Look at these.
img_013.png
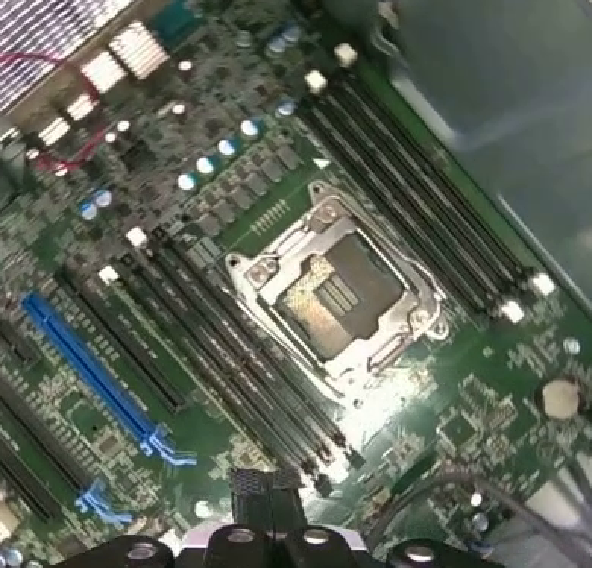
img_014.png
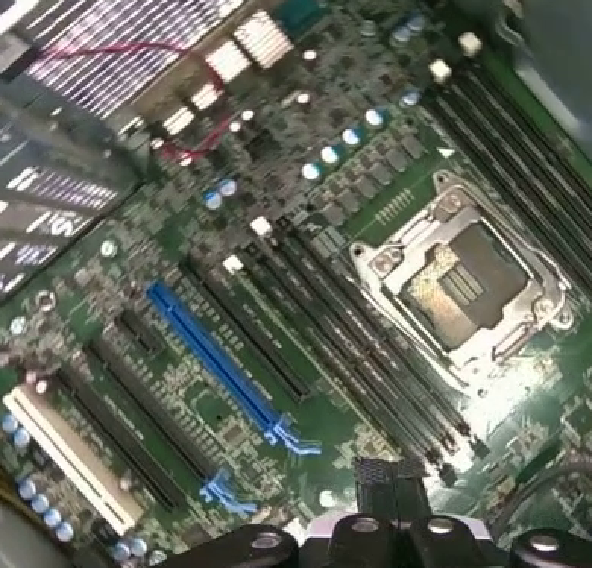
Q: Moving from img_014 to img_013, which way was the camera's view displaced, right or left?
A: right
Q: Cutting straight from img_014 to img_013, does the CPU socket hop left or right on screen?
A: left
